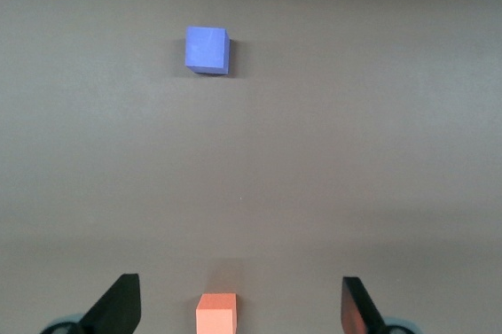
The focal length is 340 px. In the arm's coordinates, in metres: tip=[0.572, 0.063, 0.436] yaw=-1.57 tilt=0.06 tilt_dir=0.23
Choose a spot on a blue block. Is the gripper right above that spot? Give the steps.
Blue block: pixel (206, 42)
Where the gripper would land: (261, 178)
Gap right in the image ≈ -0.081 m
Gap up in the image ≈ 0.219 m
Image right, in the arm's axes = (cos(yaw), sin(yaw)) = (cos(-1.57), sin(-1.57)) = (0.001, -1.000)
Image up, in the arm's axes = (-sin(yaw), cos(yaw)) = (1.000, 0.001)
Move = gap right × image right + gap up × image up = -0.081 × (0.001, -1.000) + 0.219 × (1.000, 0.001) = (0.219, 0.081) m
Target = tip + move = (0.572, 0.063) + (0.219, 0.081) = (0.791, 0.144) m
Length of the move = √(0.219² + 0.081²) = 0.233 m
Lined up (within 0.02 m)? 0.233 ≥ 0.02, so no
